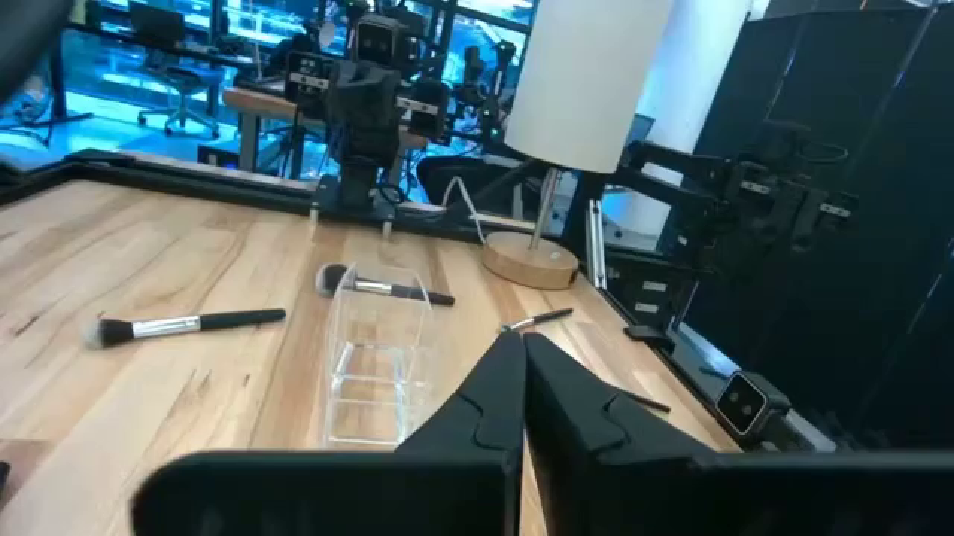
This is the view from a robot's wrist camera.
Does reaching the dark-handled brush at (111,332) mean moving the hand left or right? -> left
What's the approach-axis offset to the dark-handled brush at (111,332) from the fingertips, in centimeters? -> about 22.7 cm
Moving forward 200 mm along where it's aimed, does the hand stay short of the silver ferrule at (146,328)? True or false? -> true
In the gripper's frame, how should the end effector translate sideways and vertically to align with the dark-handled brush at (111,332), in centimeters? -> 29.1 cm left, 11.1 cm down
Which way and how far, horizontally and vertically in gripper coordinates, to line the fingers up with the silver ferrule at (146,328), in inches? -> 10.9 in left, 4.6 in down
